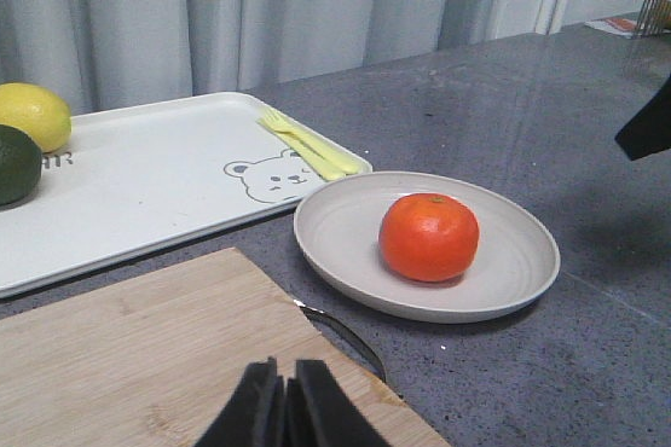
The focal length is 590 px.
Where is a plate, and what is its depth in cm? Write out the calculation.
Location: (516, 265)
Edge pixels: (294, 225), (557, 269)
Apparent size = sqrt((557 - 294)^2 + (269 - 225)^2) = 267 px
Real size ≈ 19.3 cm
Distance from the camera = focal length * real size / apparent size = 590 * 19.3 / 267 = 42.6 cm
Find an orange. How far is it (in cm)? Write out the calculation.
Location: (431, 232)
Edge pixels: (379, 237), (478, 237)
Apparent size = 478 - 379 = 99 px
Real size ≈ 6.9 cm
Distance from the camera = focal length * real size / apparent size = 590 * 6.9 / 99 = 41.1 cm
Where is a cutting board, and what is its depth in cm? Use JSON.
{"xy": [44, 416], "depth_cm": 31.0}
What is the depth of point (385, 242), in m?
0.434
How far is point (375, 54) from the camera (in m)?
0.963
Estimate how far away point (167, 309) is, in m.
0.382
